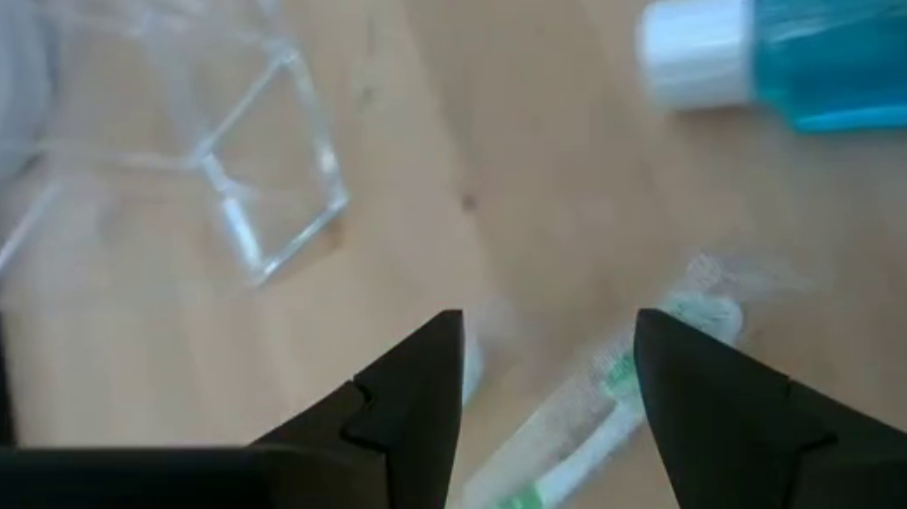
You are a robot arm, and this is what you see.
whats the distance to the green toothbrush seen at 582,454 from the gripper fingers 47 millimetres
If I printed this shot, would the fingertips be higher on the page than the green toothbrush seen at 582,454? yes
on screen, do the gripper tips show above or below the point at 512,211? below
